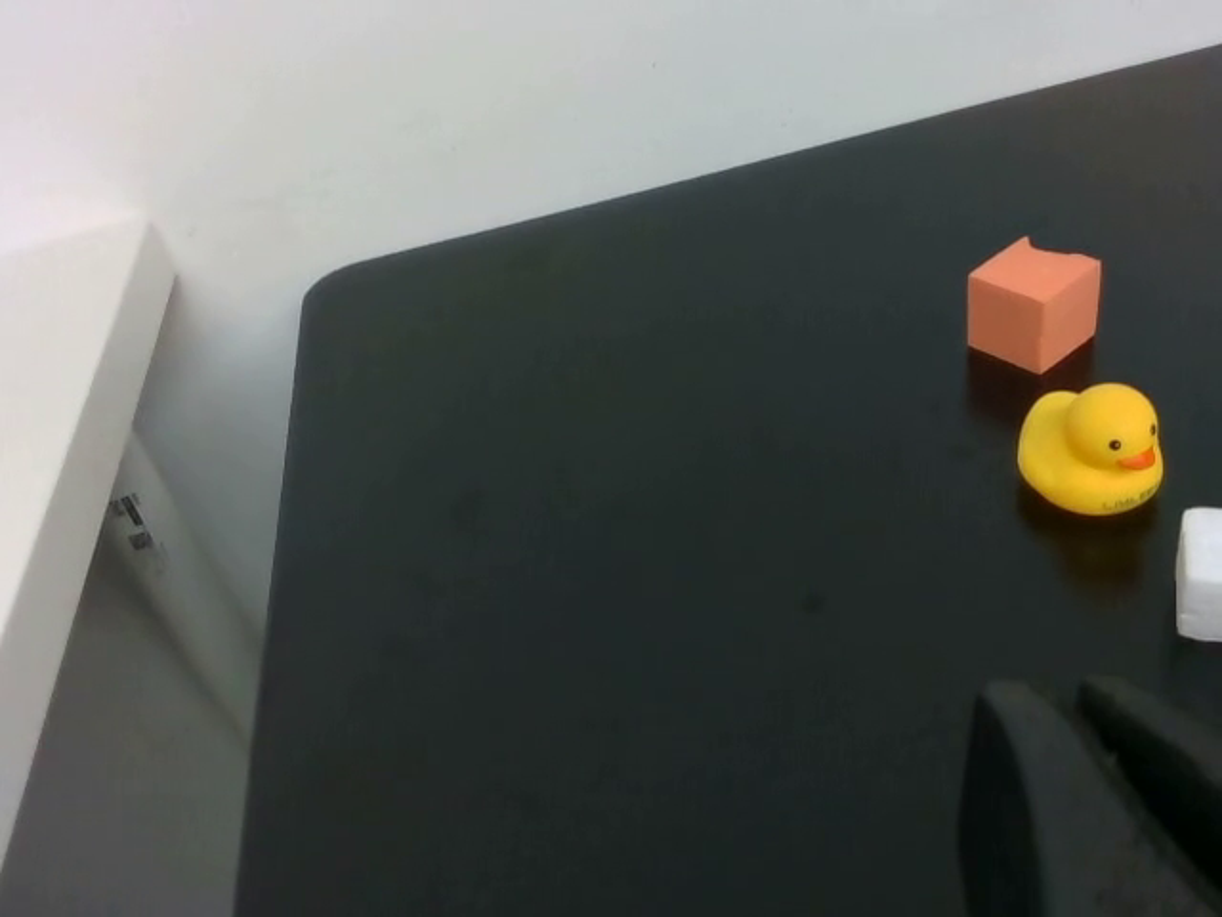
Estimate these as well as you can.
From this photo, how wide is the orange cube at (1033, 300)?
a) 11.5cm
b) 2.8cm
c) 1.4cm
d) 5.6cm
d
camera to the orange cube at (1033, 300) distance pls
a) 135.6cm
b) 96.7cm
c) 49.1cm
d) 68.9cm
c
